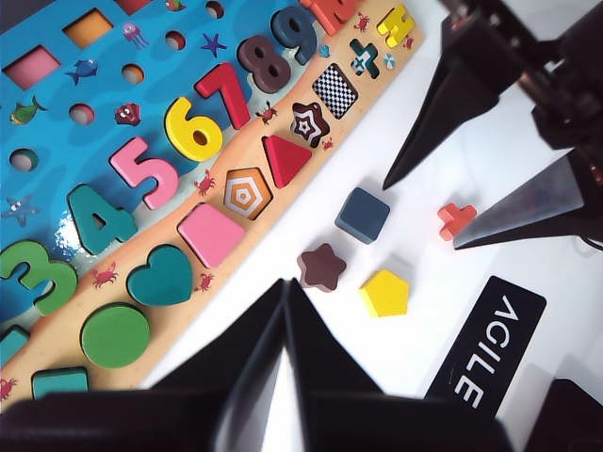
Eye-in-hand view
Q1. Compute the left/right, up/down and forward/back components of the move to the puzzle board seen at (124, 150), in the hand frame.
A1. 0.105 m left, 0.010 m up, 0.120 m forward.

Q2. Where does the dark navy cube sit, left or right, with respect to the gripper?
A2. Right.

Q3. sideways move needed to align with the star cut-out seen at (321, 267)?
A3. 0.009 m right.

